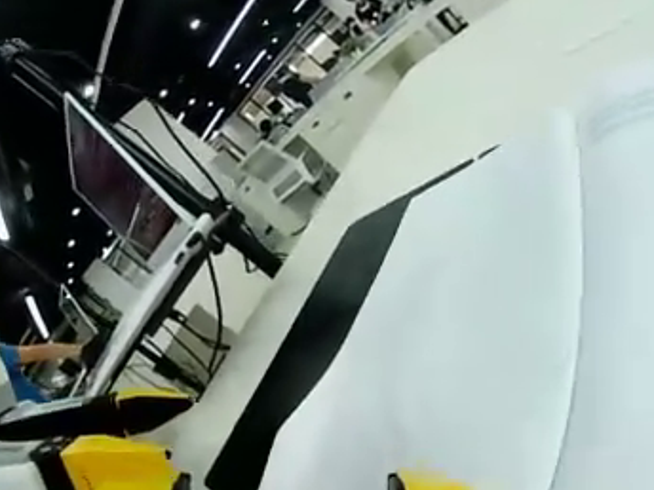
(1) Could you tell me how far apart the spot at pixel (x=584, y=409) and the spot at pixel (x=516, y=283) really are?
a) 84 millimetres
b) 41 millimetres
c) 173 millimetres
Solution: a
(2) Can you see whether the spot at pixel (x=601, y=481) or the spot at pixel (x=516, y=283) is farther from the camera?
a) the spot at pixel (x=601, y=481)
b) the spot at pixel (x=516, y=283)
Solution: b
(3) Can you estimate how far the spot at pixel (x=299, y=430) is from the spot at pixel (x=333, y=409)?
a) 16 millimetres
b) 32 millimetres
c) 9 millimetres
Solution: b
(4) Report the depth value at the spot at pixel (x=333, y=409).
a) 233 millimetres
b) 493 millimetres
c) 111 millimetres
Solution: a
(5) Camera-to-spot at pixel (x=584, y=409) range?
a) 523 millimetres
b) 108 millimetres
c) 238 millimetres
Solution: b
